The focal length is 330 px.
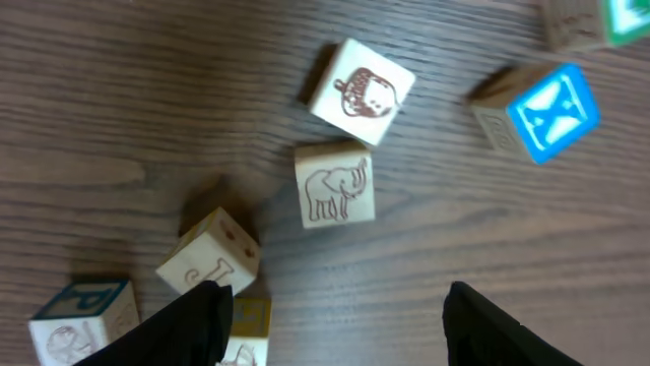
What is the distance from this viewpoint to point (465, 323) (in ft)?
0.26

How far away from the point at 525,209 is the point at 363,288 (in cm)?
10.0

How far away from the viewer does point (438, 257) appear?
186 mm

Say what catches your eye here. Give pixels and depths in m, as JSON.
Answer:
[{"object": "elephant cube", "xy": [335, 183], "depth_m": 0.134}]

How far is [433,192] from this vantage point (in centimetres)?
17.4

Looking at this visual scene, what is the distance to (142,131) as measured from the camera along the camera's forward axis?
152mm

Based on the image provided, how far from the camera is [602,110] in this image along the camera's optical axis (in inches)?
6.63

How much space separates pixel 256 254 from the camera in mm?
161

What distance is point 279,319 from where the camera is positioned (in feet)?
0.62

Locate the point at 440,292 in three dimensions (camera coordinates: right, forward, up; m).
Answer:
(0.067, 0.193, -0.064)

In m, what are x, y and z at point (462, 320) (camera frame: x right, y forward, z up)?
(0.034, 0.083, -0.034)

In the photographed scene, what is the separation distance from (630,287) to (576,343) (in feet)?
0.16

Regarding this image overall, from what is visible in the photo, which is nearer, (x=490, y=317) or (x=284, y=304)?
(x=490, y=317)

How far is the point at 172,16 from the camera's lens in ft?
0.46

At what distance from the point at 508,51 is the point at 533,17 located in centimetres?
1.8

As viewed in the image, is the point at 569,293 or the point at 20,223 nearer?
the point at 20,223

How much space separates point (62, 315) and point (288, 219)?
107mm

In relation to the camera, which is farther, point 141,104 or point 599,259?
point 599,259
